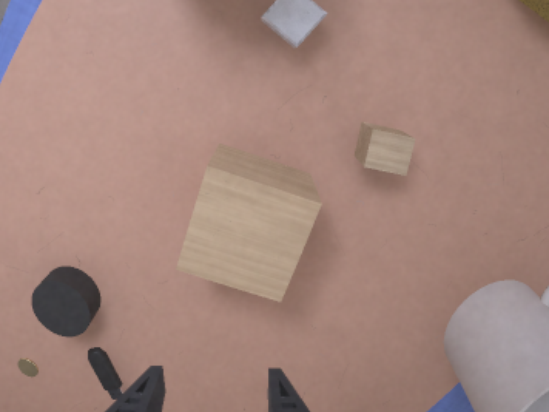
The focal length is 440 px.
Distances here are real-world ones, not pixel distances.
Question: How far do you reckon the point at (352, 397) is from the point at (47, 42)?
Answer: 33.0 cm

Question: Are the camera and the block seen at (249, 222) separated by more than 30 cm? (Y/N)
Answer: N

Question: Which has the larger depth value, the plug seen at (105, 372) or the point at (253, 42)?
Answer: the plug seen at (105, 372)

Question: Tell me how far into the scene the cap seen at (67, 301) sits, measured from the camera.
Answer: 26.3 cm

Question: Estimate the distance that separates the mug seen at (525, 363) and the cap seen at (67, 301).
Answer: 28.4 cm

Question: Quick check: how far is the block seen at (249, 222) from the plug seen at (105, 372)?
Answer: 18.4 cm

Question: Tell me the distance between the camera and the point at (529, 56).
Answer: 23.9 cm

